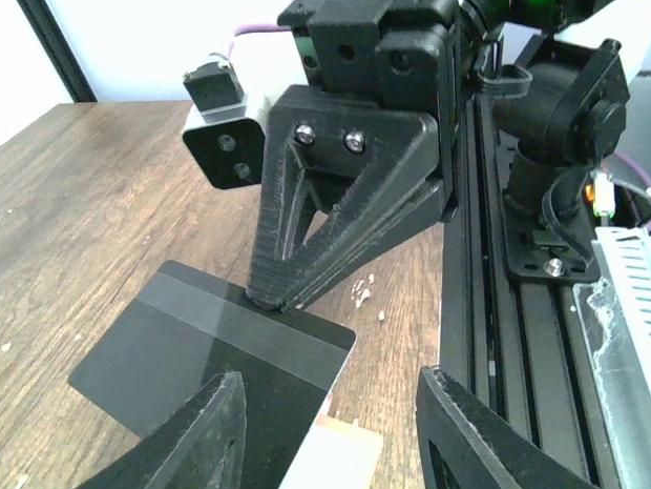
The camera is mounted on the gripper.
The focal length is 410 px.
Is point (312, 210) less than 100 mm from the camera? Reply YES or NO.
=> NO
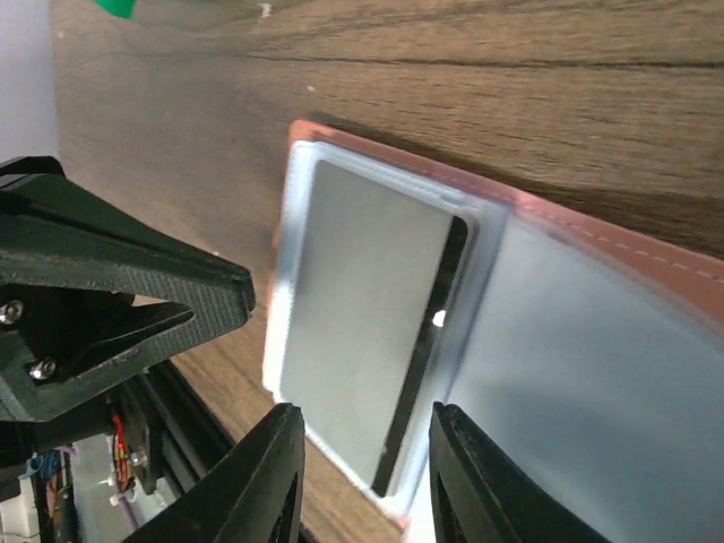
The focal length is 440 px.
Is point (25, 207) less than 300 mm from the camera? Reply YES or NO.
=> YES
